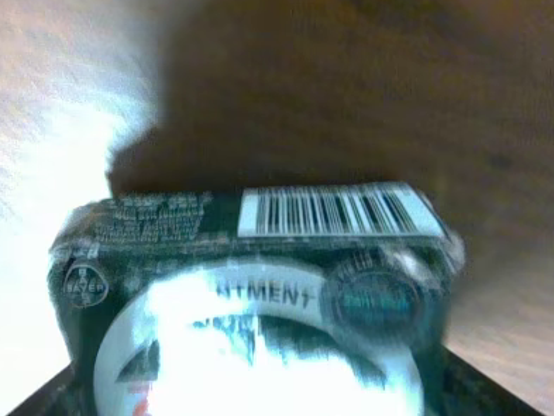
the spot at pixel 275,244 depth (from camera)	0.07 m.
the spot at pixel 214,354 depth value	0.07 m.
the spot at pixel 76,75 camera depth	0.08 m.
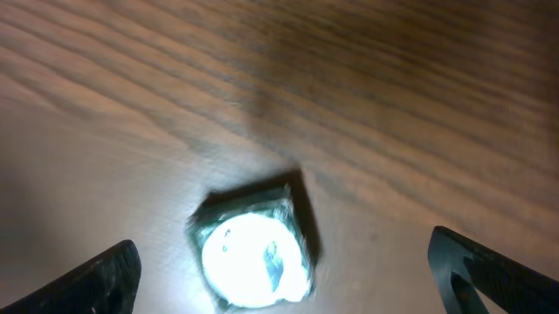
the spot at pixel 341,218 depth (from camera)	0.18 m.
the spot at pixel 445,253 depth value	0.09 m.
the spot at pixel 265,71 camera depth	0.16 m.
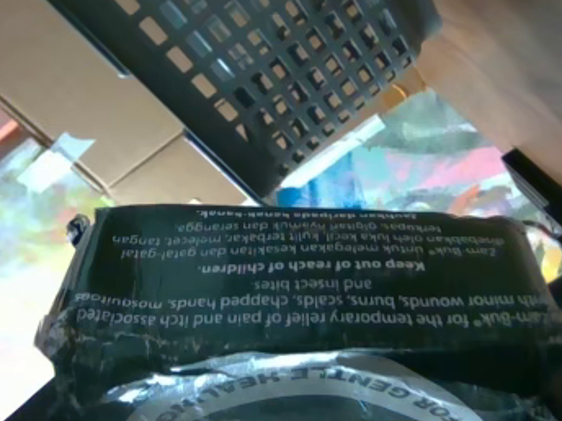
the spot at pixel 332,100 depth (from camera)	0.58 m.
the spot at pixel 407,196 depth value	1.11 m.
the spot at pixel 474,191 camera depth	1.12 m.
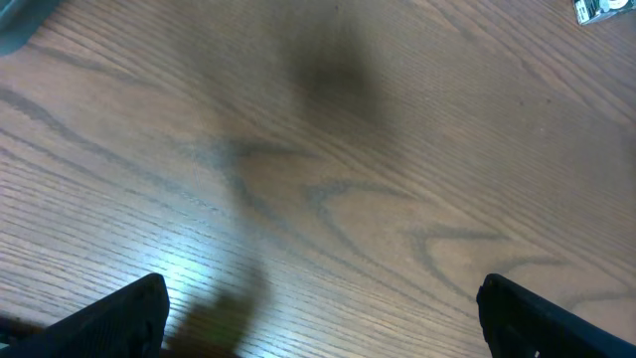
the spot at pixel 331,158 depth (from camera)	0.29 m.
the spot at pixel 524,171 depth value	0.34 m.
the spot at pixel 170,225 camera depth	0.26 m.
